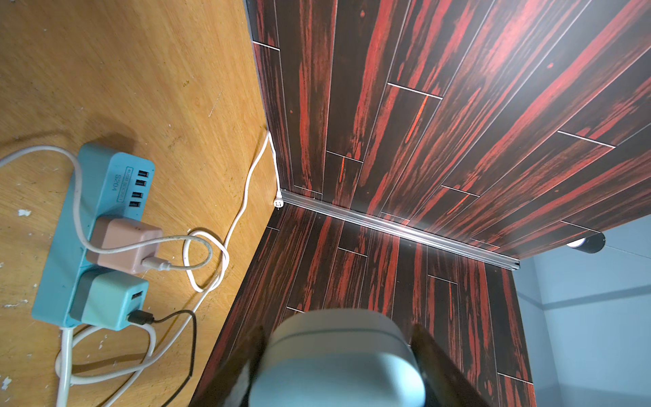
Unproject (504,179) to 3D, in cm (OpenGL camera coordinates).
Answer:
(42.8, 6.3, -57.1)

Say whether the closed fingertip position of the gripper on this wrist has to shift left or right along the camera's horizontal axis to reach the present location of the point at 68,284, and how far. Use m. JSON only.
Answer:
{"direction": "left", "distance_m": 0.233}

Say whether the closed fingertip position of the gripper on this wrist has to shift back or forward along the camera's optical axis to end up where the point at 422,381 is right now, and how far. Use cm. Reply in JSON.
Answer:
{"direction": "back", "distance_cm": 1.8}

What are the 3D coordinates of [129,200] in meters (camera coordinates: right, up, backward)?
(-0.206, 0.005, -0.230)

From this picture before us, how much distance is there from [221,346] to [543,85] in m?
0.916

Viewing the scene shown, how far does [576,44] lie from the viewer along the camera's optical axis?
325 millimetres

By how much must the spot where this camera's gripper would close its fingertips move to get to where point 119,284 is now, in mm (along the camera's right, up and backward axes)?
(-192, -15, -109)

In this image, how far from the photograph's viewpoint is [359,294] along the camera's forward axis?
2.567 ft

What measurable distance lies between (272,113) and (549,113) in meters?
0.575

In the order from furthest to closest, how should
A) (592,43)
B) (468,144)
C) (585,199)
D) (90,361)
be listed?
(585,199) > (468,144) > (592,43) > (90,361)

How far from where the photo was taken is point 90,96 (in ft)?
0.666

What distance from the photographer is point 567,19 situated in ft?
0.997

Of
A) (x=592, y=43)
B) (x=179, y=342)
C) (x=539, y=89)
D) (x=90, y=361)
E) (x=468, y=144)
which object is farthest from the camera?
(x=468, y=144)

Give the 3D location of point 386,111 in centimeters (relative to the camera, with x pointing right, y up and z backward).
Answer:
(11.6, 19.2, -49.2)

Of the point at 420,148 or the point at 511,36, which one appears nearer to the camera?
the point at 511,36

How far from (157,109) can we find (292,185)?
1.866ft

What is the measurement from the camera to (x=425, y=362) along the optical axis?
7.9 centimetres

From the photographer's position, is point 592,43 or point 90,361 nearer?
point 90,361

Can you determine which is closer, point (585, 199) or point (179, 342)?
point (179, 342)

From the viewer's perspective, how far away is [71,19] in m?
0.179

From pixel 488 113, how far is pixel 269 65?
0.446 meters

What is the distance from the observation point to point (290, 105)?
544 mm

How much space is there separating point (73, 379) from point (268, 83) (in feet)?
1.712

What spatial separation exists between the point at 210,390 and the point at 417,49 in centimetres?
46.6

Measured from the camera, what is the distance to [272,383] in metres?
0.069

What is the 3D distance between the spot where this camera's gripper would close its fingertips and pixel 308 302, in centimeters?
69.9

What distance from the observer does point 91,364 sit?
26.9 centimetres
